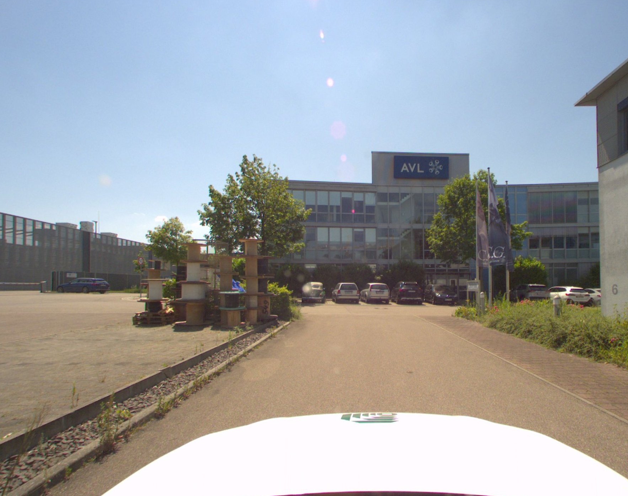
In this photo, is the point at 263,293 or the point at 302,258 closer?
the point at 263,293

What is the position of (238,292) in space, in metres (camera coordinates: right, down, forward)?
(-2.29, 1.40, 11.21)

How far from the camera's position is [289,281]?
30177 millimetres

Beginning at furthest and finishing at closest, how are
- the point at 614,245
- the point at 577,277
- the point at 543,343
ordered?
1. the point at 577,277
2. the point at 614,245
3. the point at 543,343

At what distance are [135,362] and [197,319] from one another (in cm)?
553

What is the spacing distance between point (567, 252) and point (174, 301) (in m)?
35.5

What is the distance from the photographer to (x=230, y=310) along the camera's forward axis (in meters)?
10.9

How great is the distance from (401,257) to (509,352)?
27817 mm

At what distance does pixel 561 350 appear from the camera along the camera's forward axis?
264 inches

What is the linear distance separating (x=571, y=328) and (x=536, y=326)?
1.44 m

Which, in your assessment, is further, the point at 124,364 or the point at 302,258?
the point at 302,258

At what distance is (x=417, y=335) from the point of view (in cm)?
943

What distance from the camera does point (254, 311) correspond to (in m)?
11.8

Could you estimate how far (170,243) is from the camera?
1262 inches

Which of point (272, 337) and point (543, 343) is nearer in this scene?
point (543, 343)

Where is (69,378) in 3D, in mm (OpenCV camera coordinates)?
(-3416, 1862, 5318)

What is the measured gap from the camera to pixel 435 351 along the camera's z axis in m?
7.12

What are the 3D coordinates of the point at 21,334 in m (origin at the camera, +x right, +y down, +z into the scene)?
(-7.41, 2.27, 9.94)

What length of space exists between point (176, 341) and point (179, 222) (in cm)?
2623

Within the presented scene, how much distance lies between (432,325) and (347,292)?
1216 cm

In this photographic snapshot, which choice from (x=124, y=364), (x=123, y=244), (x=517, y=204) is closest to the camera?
(x=124, y=364)

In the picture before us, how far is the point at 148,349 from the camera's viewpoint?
7.58m

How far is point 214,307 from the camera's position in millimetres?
14472
